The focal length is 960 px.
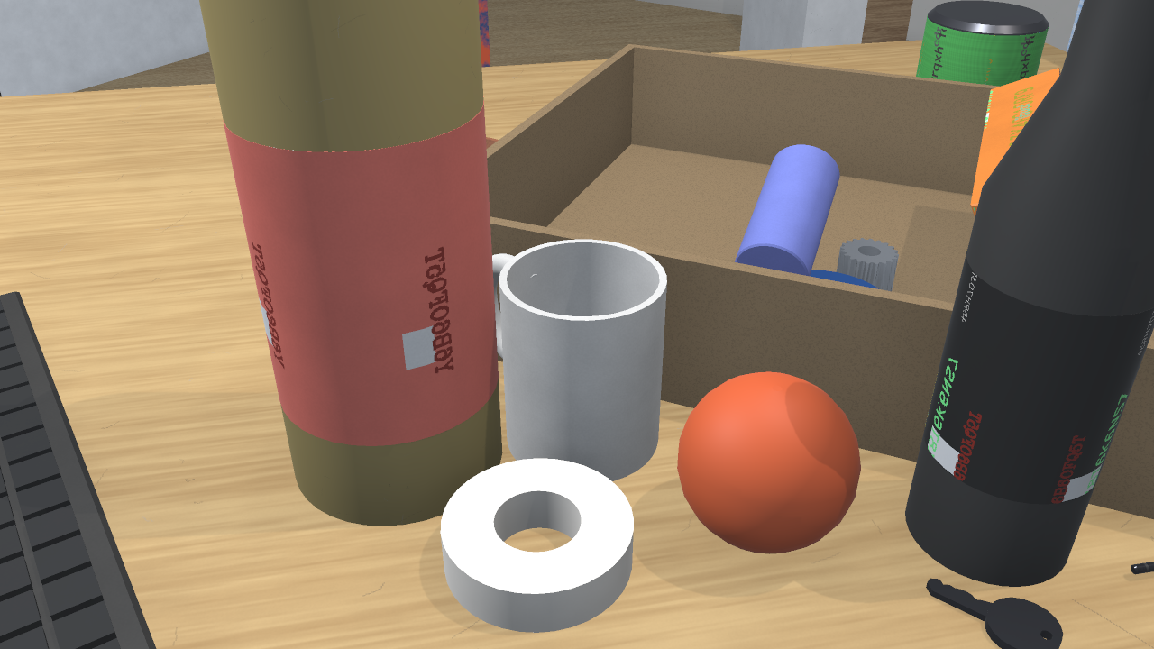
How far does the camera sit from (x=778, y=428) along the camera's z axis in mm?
328

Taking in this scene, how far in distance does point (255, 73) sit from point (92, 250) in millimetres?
351

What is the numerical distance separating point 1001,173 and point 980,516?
0.12 meters

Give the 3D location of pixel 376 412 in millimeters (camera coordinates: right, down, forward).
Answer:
(-73, 32, 347)

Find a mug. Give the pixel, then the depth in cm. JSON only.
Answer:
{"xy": [581, 361], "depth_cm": 36.4}

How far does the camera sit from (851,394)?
15.95 inches

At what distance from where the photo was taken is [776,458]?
325mm

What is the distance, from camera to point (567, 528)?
14.55 inches

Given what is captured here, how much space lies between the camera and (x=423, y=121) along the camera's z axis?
300 mm

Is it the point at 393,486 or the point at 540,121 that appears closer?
the point at 393,486

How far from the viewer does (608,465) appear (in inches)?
15.48

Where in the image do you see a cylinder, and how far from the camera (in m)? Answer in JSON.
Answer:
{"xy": [791, 211], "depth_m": 0.471}

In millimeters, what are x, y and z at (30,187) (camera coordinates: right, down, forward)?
(-373, -93, 655)

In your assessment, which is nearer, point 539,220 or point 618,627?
point 618,627

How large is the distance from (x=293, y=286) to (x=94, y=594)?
12.4 centimetres

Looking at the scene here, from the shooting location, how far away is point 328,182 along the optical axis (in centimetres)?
30.0

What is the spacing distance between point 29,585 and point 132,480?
0.07m

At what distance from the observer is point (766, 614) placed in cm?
33.8

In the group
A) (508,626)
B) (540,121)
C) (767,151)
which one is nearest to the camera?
(508,626)
